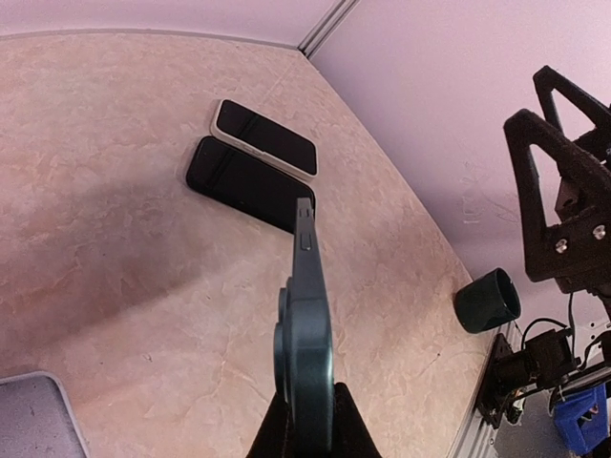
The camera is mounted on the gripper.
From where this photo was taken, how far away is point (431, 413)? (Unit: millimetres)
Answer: Approximately 348 mm
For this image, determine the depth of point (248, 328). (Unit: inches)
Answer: Approximately 10.9 in
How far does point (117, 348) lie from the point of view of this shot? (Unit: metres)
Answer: Approximately 0.203 m
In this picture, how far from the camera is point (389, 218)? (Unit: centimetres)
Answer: Approximately 51.4 cm
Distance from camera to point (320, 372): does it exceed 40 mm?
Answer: Yes
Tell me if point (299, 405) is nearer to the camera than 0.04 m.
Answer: No
